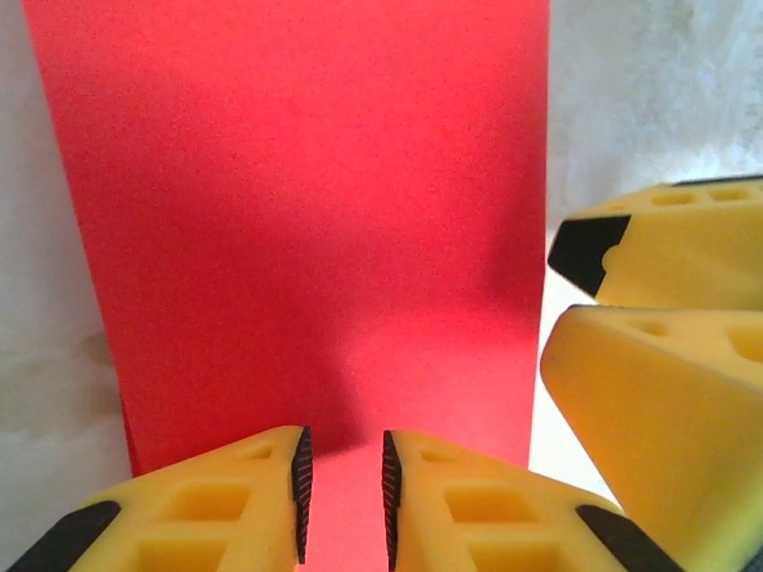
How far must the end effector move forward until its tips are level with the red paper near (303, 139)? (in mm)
Roughly 23 millimeters.
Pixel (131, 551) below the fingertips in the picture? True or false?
True.
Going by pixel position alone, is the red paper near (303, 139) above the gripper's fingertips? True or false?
True.
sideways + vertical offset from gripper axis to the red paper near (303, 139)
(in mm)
Left: 8 millimeters; up: 53 millimeters.
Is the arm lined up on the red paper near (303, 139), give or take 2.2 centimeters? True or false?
false
